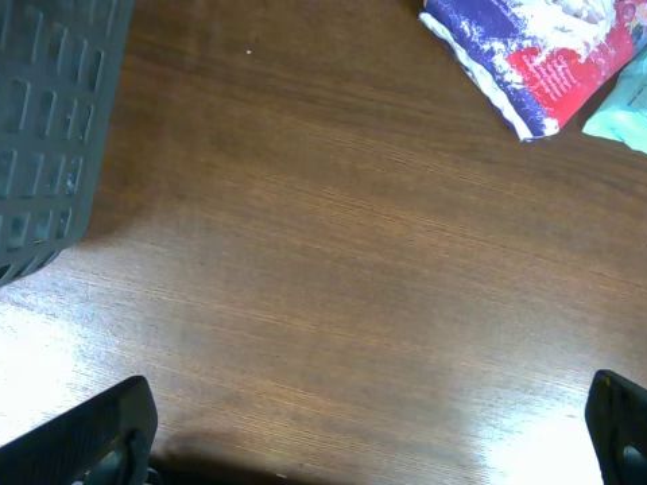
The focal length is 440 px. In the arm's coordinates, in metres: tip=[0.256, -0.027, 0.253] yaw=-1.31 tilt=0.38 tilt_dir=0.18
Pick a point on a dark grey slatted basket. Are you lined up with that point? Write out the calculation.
Dark grey slatted basket: pixel (30, 49)
Going straight down, the gripper lands at: (362, 258)
Gap right in the image ≈ -0.177 m
Gap up in the image ≈ 0.123 m
Image right, in the arm's axes = (cos(yaw), sin(yaw)) = (cos(-1.31), sin(-1.31)) = (0.258, -0.966)
Image up, in the arm's axes = (-sin(yaw), cos(yaw)) = (0.966, 0.258)
Move = gap right × image right + gap up × image up = -0.177 × (0.258, -0.966) + 0.123 × (0.966, 0.258) = (0.073, 0.203) m
Target = tip + move = (0.256, -0.027) + (0.073, 0.203) = (0.329, 0.176) m
Distance to move = √(0.073² + 0.203²) = 0.216 m
Lined up (within 0.02 m)? 0.216 ≥ 0.02, so no
